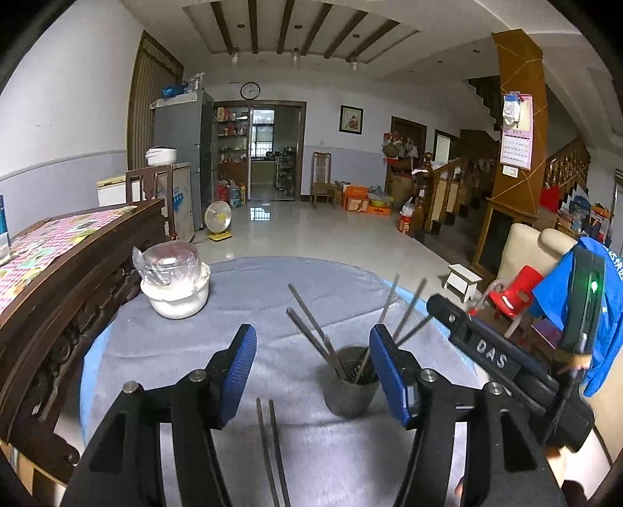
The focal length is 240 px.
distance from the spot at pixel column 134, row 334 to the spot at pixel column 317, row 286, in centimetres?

Around 51.2 centimetres.

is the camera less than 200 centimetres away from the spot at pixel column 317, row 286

Yes.

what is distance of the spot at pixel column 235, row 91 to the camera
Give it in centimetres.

Somewhere near 339.6 centimetres.

